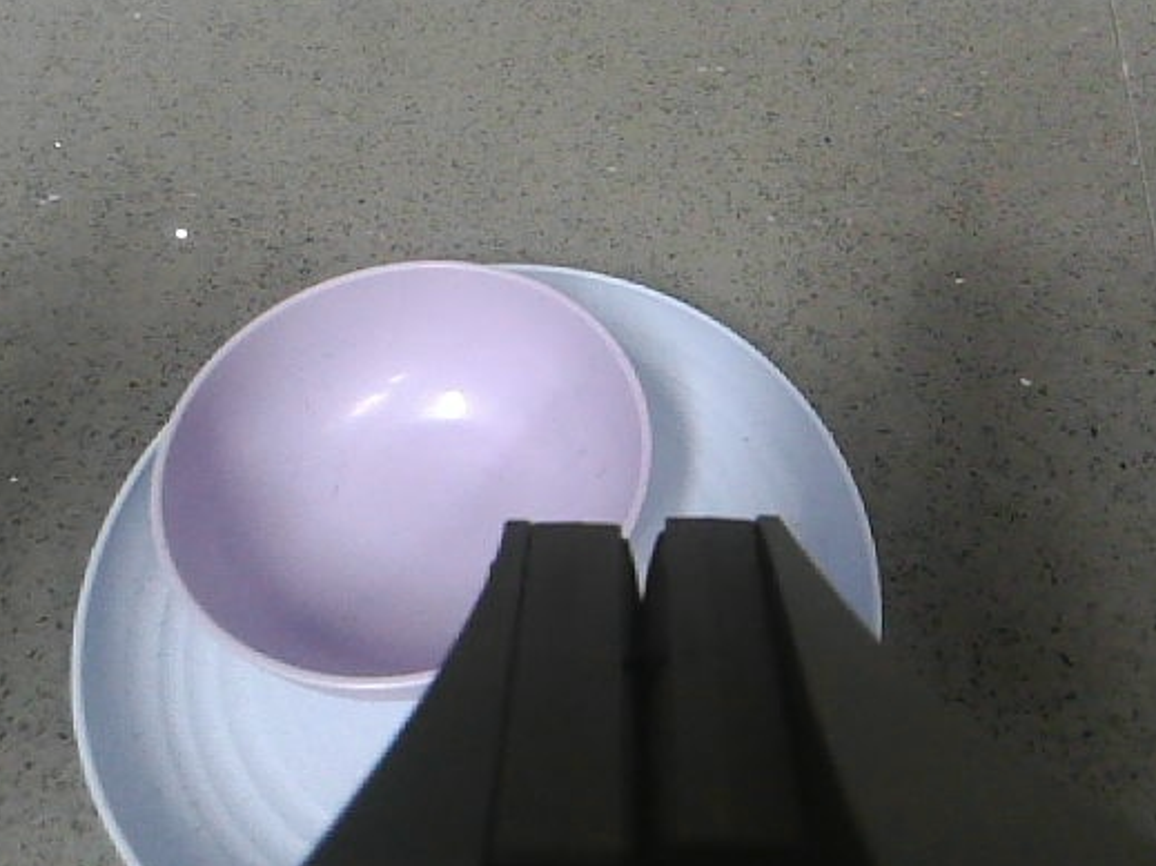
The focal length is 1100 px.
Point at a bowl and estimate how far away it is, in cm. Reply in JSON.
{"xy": [353, 453], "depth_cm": 34.7}
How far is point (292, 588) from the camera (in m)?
0.31
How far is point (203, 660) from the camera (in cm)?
31.5
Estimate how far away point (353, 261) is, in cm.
42.3
